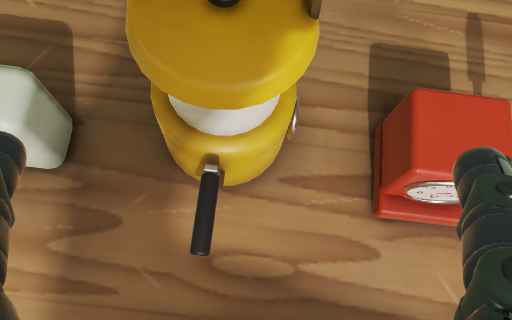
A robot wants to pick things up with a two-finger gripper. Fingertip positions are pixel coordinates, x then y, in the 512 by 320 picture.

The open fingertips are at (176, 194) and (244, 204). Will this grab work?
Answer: Yes

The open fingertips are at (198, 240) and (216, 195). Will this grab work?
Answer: No

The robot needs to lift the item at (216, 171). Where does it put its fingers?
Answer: [[181, 213], [233, 220]]

